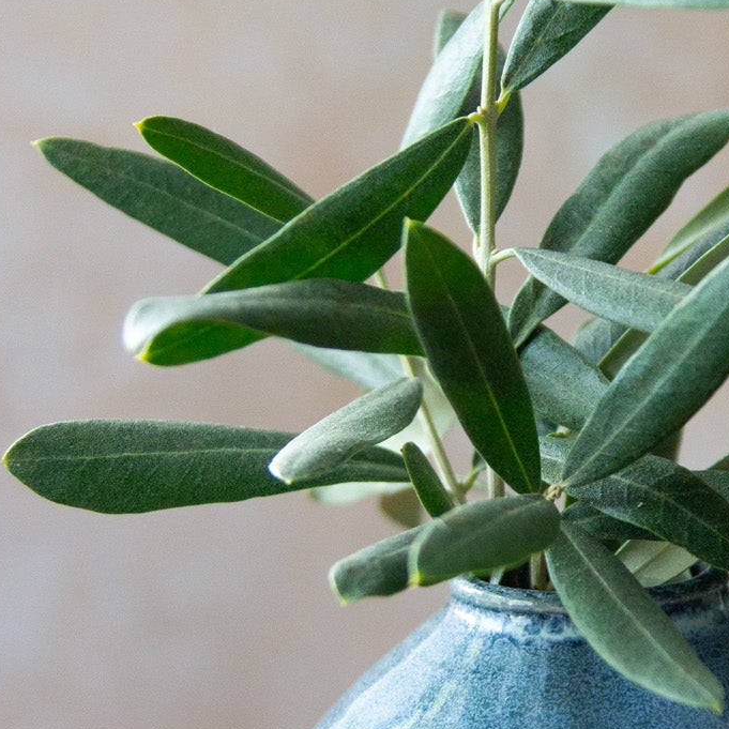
Give me the depth of the thin green stem located at <489, 86>. Use inches. No need to be exact. 17 in.
What's the depth to the spot at <246, 213>? Use inches. No need to be exact. 17 in.
Find the depth of the vase mouth opening located at <553, 606>. Use inches. No need to be exact. 16 in.
How far is the spot at <492, 640> from where the picture was taken? Use inches. No need to be exact. 16 in.
Check: the spot at <105, 467> nearer than 7 in to camera? No.
